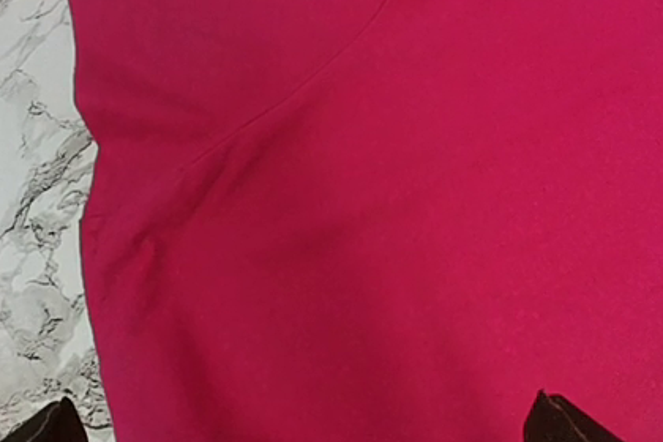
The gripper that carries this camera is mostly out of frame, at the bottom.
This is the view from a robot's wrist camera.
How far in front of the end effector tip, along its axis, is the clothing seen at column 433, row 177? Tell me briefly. Still 5.0 in.
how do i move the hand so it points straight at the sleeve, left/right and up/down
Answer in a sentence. Jog 1.9 in left and 1.8 in up.
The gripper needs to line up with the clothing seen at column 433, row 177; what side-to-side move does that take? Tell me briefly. Just about 2.1 in right.
